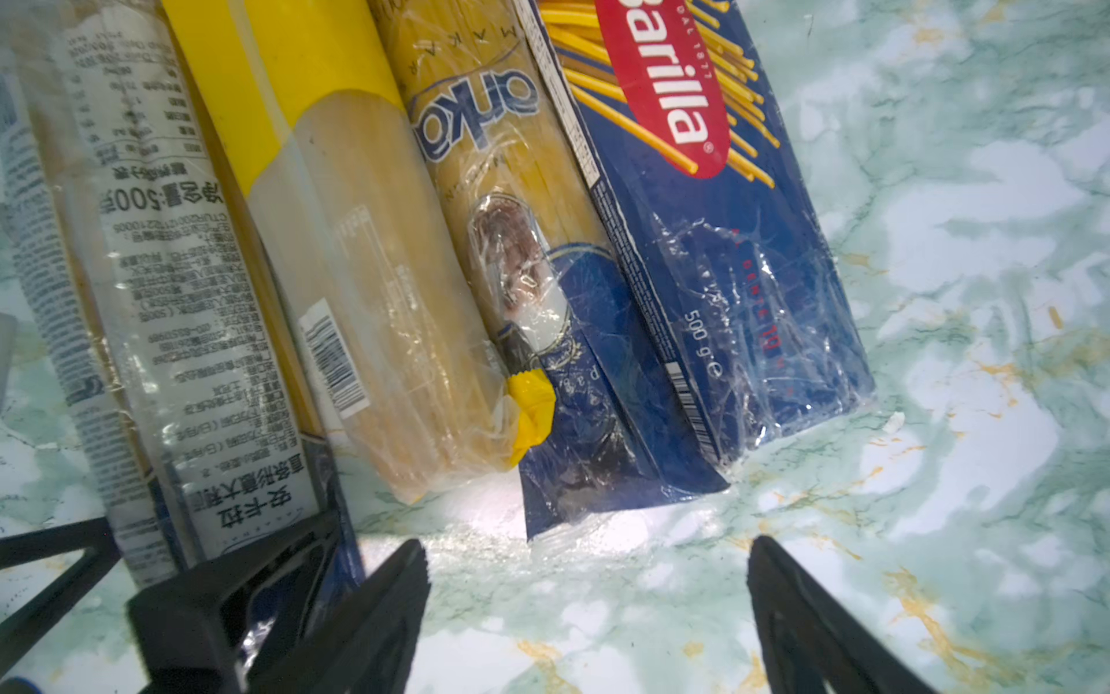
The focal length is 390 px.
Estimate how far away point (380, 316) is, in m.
0.122
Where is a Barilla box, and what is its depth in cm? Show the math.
Position in the image: (653, 70)
Edges: (610, 235), (796, 160)
Size in pixels = √((796 − 610)² + (235 − 160)²) = 201 px
Physical size ≈ 6.9 cm
Distance from the camera = focal length × physical size / size in pixels = 390 × 6.9 / 201 = 13.4 cm
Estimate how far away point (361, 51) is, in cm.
12.6
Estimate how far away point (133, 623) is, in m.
0.094
